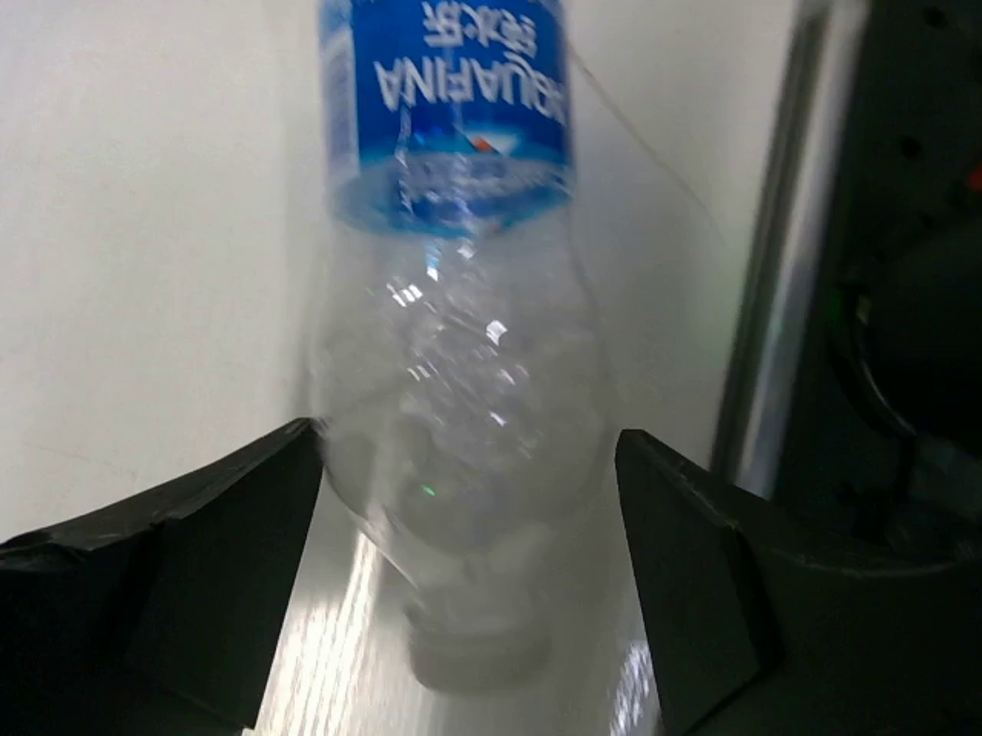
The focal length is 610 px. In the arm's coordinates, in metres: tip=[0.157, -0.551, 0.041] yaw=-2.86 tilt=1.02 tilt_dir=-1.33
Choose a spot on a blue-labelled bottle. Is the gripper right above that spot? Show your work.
Blue-labelled bottle: pixel (453, 353)
Where the gripper would land: (466, 441)
Error right in the picture ≈ -0.004 m
Error up in the picture ≈ 0.022 m
Picture right, in the arm's axes = (cos(yaw), sin(yaw)) = (cos(-2.86), sin(-2.86)) = (-0.961, -0.278)
Picture up, in the arm's axes = (-sin(yaw), cos(yaw)) = (0.278, -0.961)
Move = error right × picture right + error up × picture up = -0.004 × (-0.961, -0.278) + 0.022 × (0.278, -0.961) = (0.010, -0.020) m
Goal = tip + move = (0.157, -0.551) + (0.010, -0.020) = (0.167, -0.571) m
Distance to move = √(0.010² + (-0.020)²) = 0.022 m
Lined up (within 0.02 m)? 0.022 ≥ 0.02, so no
